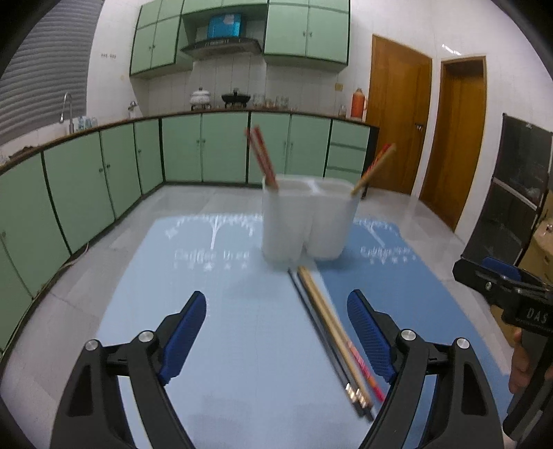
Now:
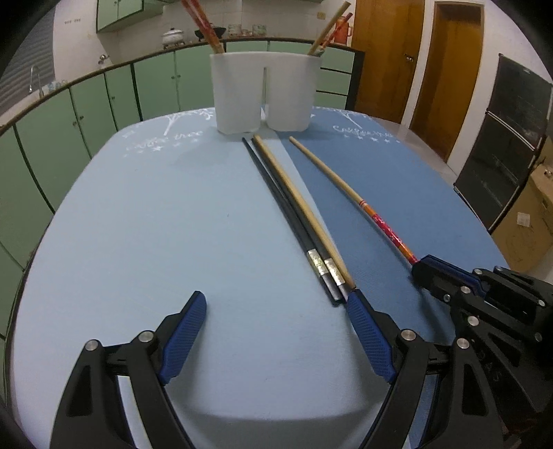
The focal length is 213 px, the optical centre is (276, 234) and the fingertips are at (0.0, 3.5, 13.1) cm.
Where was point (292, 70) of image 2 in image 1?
[335, 210]
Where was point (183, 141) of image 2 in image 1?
[232, 264]
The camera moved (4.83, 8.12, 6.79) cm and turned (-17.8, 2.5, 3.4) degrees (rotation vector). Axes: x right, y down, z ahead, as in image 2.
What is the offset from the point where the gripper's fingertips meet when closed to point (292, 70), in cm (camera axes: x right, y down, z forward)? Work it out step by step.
Match in image 1: (335, 210)
Lens distortion: too large to triangulate
Depth: about 21.5 cm
Right of the camera: about 2.2 cm
Down from the camera: about -21.4 cm
From the fingertips = (right, down, depth) - fingertips = (2.2, -21.4, 21.5) - (0.0, 3.5, 13.1) = (2.2, -24.9, 8.4) cm
Between the fingers? no
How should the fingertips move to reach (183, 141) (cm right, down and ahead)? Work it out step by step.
Match in image 1: (232, 264)
Lens distortion: too large to triangulate
Depth: about 26.1 cm
Right of the camera: about -13.2 cm
Down from the camera: about -13.3 cm
From the fingertips = (right, down, depth) - fingertips = (-13.2, -13.3, 26.1) - (0.0, 3.5, 13.1) = (-13.2, -16.8, 13.0) cm
Between the fingers? no
